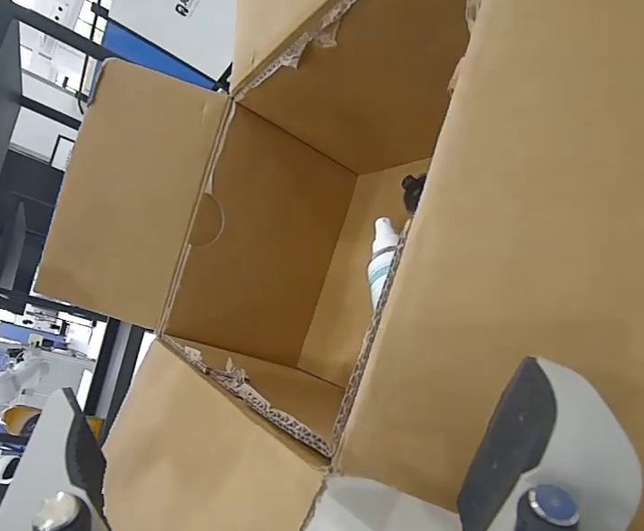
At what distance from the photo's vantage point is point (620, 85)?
0.131 meters

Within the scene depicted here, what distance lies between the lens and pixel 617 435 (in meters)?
0.076

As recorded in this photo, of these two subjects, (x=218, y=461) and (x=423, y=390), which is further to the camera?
(x=218, y=461)

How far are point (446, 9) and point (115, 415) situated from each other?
0.779 m

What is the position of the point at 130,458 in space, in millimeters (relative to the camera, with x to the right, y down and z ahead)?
(-140, 140, 297)

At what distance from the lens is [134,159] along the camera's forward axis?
413mm

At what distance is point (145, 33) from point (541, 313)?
402.4cm

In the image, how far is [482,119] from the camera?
0.147 m

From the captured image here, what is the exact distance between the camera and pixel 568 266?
0.421 ft

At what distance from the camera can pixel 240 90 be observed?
16.18 inches

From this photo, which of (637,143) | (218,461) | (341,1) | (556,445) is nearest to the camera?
(556,445)

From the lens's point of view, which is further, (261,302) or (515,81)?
(261,302)

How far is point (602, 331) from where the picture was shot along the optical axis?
0.121 m

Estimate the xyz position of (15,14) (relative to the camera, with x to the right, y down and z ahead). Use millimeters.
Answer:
(-487, -401, 728)

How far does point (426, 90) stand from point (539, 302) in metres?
0.221

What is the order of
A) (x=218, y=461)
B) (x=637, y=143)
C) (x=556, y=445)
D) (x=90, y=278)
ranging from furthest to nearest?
(x=90, y=278) → (x=218, y=461) → (x=637, y=143) → (x=556, y=445)

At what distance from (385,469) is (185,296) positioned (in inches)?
12.47

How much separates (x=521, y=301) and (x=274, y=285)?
1.123 ft

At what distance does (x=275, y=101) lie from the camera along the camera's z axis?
1.303 ft

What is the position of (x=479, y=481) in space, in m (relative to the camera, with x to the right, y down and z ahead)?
(0.033, 0.045, 0.085)

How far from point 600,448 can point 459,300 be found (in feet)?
0.226

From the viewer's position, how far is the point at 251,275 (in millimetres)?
444

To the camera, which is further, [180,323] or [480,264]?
[180,323]
